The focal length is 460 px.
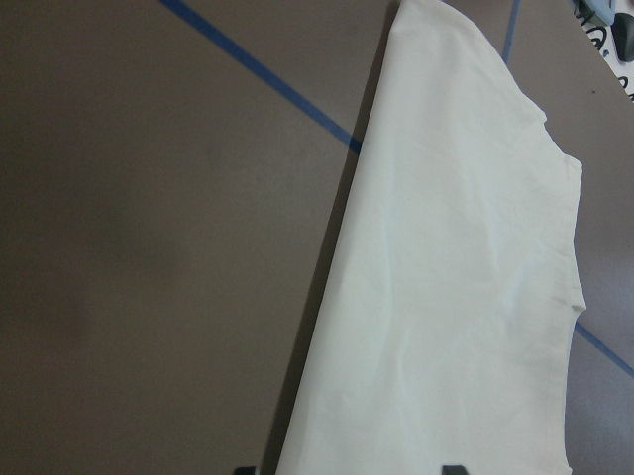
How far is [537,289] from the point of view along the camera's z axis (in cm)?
45.0

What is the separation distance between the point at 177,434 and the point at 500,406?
0.279m

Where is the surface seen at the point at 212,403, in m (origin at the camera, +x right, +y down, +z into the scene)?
(-0.055, 0.085, 0.241)

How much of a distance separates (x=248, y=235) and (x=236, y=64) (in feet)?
0.337

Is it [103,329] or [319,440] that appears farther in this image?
[319,440]

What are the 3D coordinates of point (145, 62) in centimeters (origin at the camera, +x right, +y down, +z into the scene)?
(-9.1, -9.4, 24.3)

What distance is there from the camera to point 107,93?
0.229 m

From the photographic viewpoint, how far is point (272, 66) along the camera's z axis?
0.291 m

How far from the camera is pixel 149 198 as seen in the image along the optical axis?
0.234 m

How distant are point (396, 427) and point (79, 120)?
0.867ft

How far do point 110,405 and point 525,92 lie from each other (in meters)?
0.483

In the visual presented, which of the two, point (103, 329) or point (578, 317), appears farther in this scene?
point (578, 317)

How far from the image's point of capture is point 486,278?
1.304 feet

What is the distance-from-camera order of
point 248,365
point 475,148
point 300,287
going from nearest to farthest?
point 248,365 < point 300,287 < point 475,148

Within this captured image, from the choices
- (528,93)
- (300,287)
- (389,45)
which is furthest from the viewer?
(528,93)

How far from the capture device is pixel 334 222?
0.306 metres

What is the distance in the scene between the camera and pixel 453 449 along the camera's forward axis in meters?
0.346

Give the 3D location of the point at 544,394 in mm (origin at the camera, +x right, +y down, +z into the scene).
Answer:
(213, 145, 432)

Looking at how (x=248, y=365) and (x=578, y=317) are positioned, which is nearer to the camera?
(x=248, y=365)

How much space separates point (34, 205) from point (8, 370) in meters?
0.071

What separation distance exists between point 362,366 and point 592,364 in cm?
35.0

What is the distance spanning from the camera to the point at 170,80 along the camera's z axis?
25.0 centimetres

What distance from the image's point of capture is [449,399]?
0.350 meters
